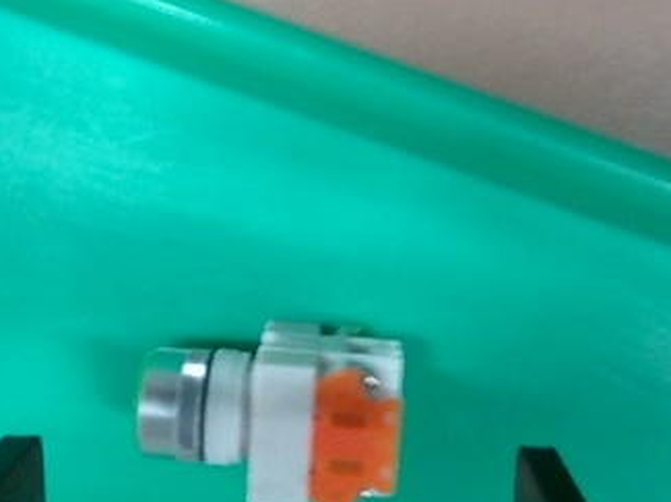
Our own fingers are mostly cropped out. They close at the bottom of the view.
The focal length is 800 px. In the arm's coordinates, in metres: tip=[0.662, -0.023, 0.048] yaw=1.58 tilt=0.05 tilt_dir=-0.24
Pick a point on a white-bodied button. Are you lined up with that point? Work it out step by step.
White-bodied button: pixel (271, 420)
Where the gripper would land: (287, 447)
Offset right in the picture ≈ -0.003 m
Offset up in the picture ≈ 0.007 m
Picture right, in the arm's axes = (cos(yaw), sin(yaw)) = (cos(1.58), sin(1.58)) = (-0.009, 1.000)
Picture up, in the arm's axes = (-sin(yaw), cos(yaw)) = (-1.000, -0.009)
Move = offset right × picture right + offset up × picture up = -0.003 × (-0.009, 1.000) + 0.007 × (-1.000, -0.009) = (-0.007, -0.003) m
Goal = tip + move = (0.662, -0.023) + (-0.007, -0.003) = (0.655, -0.026) m
Length of the move = √((-0.007)² + (-0.003)²) = 0.008 m
Lined up (within 0.02 m)? 0.008 < 0.02, so yes
